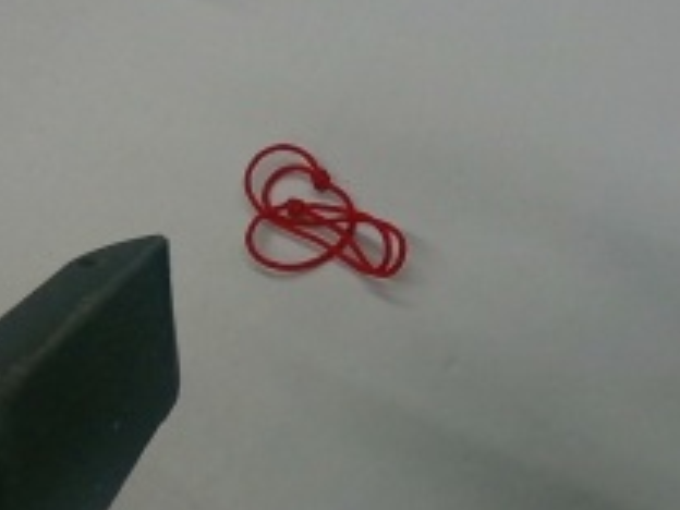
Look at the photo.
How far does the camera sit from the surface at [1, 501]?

Estimated at 6.5 centimeters.

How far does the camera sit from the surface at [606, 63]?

Estimated at 16.9 centimeters.

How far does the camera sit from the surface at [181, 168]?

Estimated at 17.8 centimeters.

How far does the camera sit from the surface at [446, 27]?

Estimated at 18.2 centimeters.

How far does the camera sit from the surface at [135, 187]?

Estimated at 17.8 centimeters.

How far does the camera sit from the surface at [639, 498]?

Estimated at 12.8 centimeters.

